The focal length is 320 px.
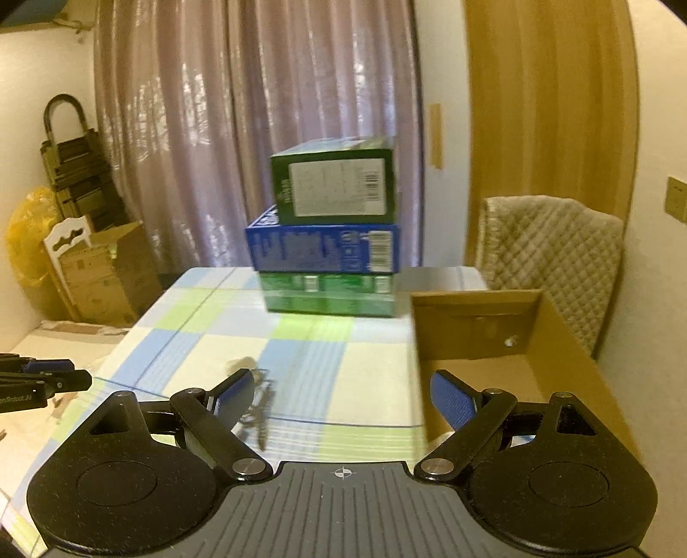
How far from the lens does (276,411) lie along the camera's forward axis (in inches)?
17.38

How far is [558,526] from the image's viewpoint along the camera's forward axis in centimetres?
3.4

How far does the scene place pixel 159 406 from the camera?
0.081 metres

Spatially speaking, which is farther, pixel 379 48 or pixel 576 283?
pixel 379 48

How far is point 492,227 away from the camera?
0.627 metres

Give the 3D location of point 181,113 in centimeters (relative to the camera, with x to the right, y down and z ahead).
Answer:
(-83.6, -95.6, 133.0)

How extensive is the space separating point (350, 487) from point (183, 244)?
1.985 metres

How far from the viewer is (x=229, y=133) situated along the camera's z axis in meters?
1.368

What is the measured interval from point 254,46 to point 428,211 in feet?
3.728

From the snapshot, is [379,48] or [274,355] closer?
[274,355]

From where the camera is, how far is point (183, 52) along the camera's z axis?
113.4 cm

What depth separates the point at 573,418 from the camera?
0.225 ft

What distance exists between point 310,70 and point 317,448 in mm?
1471

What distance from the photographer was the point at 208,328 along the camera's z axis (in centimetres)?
62.2

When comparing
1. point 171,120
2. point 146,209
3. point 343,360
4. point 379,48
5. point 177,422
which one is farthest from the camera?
point 146,209

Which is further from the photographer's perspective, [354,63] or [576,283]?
[354,63]

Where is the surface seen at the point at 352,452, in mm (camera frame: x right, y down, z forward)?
(13, 197, 375)

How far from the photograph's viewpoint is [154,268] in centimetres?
131.4

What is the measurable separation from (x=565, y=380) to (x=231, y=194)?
5.370 feet

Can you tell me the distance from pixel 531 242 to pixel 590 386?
449mm

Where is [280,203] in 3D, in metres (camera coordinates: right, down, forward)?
(-0.104, -0.159, 0.523)

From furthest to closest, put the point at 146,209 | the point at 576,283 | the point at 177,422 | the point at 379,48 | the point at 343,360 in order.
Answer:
the point at 146,209 > the point at 379,48 > the point at 576,283 > the point at 343,360 > the point at 177,422

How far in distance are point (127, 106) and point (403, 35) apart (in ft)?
4.999
